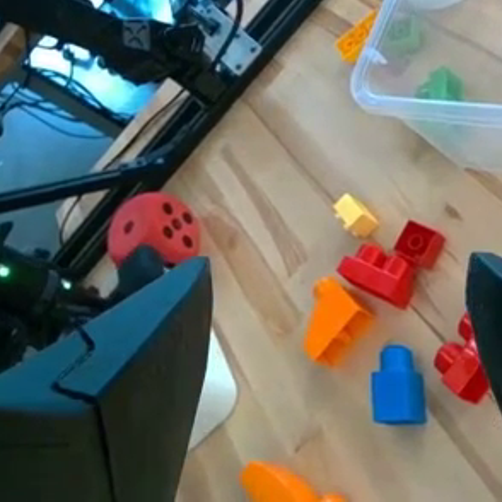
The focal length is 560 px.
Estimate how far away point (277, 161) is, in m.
0.665
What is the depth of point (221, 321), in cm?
61.4
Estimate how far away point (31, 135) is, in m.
2.834
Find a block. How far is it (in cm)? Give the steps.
Location: (396, 391)
Opposite edges: (398, 345), (398, 424)
Apparent size = 424 − 345 = 79 px
Actual size ≈ 5.9 cm
Depth = focal length × actual size / apparent size = 560 × 5.9 / 79 = 41.8 cm
